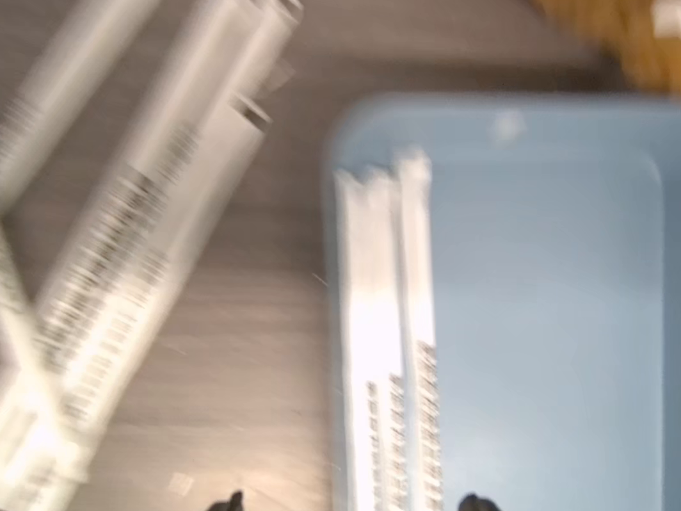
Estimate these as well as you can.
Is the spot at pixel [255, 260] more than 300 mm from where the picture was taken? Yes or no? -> No.
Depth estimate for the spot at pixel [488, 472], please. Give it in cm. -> About 19.7 cm.
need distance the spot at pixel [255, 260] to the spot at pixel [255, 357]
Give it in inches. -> About 1.6 in.
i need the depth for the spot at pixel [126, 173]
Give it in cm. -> About 18.0 cm.
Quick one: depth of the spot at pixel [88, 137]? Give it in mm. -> About 180 mm.
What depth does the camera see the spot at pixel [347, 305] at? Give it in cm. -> About 17.6 cm.
